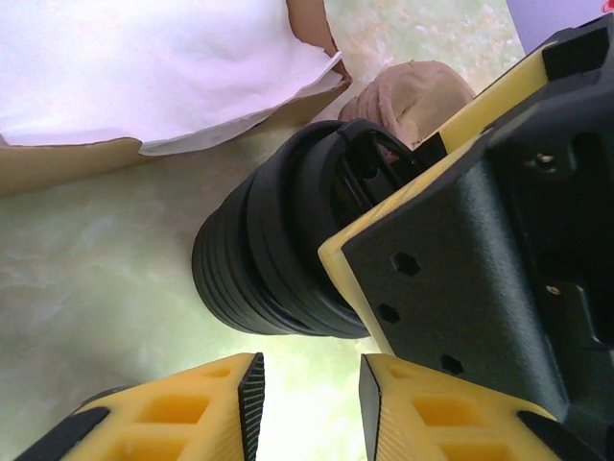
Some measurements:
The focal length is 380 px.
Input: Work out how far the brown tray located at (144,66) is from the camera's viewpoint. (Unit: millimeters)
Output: 203 millimeters
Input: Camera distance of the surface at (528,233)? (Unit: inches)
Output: 2.5 inches
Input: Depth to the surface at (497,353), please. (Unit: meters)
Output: 0.071 meters
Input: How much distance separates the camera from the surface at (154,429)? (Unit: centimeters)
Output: 5.8 centimeters
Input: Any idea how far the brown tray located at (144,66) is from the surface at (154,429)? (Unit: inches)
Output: 7.8 inches
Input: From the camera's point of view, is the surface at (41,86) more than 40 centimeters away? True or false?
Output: false
